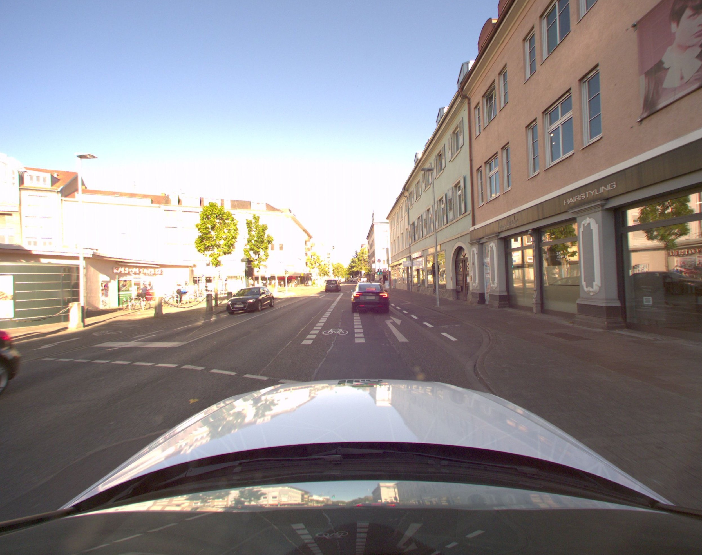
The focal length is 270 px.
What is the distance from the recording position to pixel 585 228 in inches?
284

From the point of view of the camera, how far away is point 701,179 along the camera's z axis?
488 cm

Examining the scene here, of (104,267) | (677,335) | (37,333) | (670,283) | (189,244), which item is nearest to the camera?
(37,333)

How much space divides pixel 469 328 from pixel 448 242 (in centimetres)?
1090

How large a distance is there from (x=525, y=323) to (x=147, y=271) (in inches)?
1148

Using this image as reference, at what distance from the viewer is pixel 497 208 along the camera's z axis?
11.7 metres

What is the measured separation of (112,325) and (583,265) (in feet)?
59.2

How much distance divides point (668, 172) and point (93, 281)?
2781 cm

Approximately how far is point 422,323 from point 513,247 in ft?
17.0

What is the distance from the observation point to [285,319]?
11.4 metres

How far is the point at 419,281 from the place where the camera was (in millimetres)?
28631

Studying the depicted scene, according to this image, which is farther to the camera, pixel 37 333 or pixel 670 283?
pixel 670 283

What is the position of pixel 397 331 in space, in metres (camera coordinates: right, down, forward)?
(1.41, 1.61, 8.20)

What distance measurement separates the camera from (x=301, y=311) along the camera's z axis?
567 inches

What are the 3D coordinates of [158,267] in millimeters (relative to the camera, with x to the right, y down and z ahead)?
(-18268, -971, 26414)

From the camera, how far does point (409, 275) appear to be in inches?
1181

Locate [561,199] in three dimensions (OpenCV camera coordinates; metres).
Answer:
(6.34, -2.31, 8.08)

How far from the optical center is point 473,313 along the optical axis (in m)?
10.6

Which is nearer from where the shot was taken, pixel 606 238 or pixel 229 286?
pixel 606 238

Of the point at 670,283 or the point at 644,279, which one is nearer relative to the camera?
the point at 644,279

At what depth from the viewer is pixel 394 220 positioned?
3919 centimetres

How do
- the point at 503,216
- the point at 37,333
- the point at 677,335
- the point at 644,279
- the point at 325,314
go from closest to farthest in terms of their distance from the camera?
the point at 37,333 → the point at 677,335 → the point at 644,279 → the point at 503,216 → the point at 325,314

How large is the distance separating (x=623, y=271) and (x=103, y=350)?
1414cm
